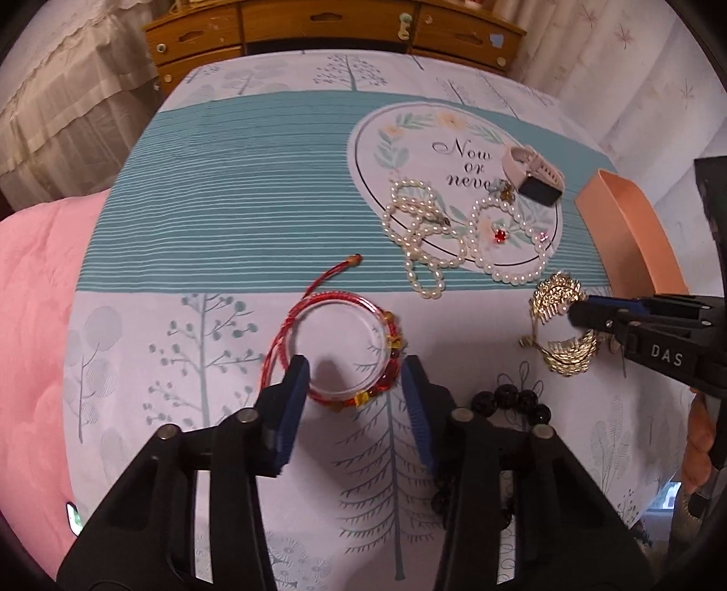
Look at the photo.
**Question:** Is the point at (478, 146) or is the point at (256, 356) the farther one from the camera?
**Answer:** My answer is the point at (478, 146).

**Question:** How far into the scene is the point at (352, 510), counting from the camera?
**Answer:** About 0.113m.

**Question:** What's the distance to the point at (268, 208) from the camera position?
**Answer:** 0.179m, roughly.

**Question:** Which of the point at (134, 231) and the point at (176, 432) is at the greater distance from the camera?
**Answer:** The more distant is the point at (134, 231).

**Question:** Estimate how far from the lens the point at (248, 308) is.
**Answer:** Approximately 0.152m.

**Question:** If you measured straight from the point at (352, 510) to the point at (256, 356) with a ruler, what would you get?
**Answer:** Roughly 0.100m in a straight line.

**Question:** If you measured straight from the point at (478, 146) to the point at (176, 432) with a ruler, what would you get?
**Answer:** Roughly 0.298m in a straight line.

